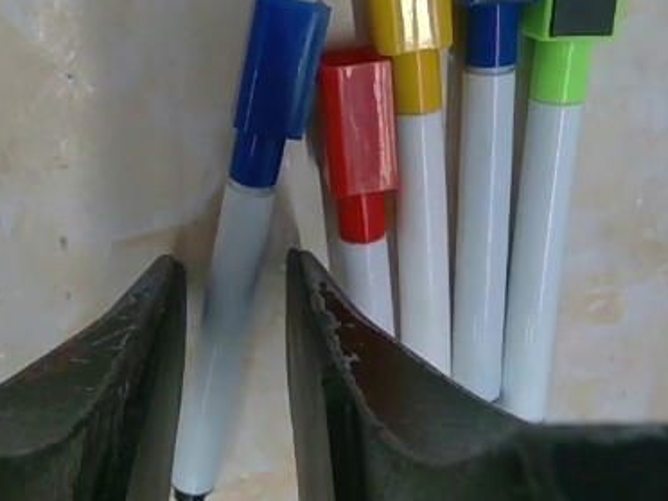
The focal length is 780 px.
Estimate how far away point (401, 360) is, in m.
0.092
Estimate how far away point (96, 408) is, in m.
0.076
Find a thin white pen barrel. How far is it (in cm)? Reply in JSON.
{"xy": [553, 121], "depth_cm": 13.5}
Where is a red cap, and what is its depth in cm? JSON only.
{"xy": [352, 67], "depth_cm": 12.7}
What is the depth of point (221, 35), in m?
0.138
